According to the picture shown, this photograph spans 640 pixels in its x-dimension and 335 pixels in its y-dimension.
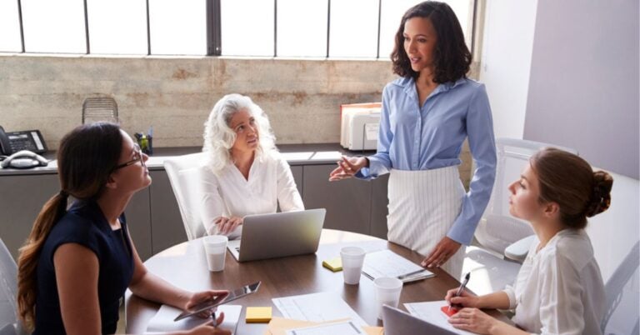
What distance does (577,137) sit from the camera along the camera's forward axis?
117 inches

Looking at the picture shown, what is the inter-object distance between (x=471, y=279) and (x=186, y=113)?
7.40 ft

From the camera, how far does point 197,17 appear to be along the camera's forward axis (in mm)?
3676

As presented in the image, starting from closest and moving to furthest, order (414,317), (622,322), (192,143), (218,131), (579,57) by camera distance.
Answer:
(414,317) < (622,322) < (218,131) < (579,57) < (192,143)

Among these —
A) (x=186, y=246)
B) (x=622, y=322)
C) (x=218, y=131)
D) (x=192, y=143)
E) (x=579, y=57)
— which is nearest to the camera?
(x=622, y=322)

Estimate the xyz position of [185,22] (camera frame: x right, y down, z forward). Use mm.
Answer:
(-944, -1020, 3672)

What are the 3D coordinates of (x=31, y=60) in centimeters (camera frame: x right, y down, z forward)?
(-185, -68, 335)

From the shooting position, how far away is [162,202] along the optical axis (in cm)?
318

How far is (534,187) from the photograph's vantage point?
150cm

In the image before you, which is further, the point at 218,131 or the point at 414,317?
the point at 218,131

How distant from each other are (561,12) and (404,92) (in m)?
1.61

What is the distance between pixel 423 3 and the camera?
6.62ft

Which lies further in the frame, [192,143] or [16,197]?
[192,143]

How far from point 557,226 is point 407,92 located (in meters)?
0.86

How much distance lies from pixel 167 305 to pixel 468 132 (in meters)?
1.25

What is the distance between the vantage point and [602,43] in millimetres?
2762

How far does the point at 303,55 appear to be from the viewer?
3986mm

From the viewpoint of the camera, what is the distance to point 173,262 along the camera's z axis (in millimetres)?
1877

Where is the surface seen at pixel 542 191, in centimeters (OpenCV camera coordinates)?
(63, 7, 148)

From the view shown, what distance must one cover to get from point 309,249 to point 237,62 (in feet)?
6.90

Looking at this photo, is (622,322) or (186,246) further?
(186,246)

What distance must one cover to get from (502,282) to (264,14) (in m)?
2.53

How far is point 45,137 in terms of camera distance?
345 cm
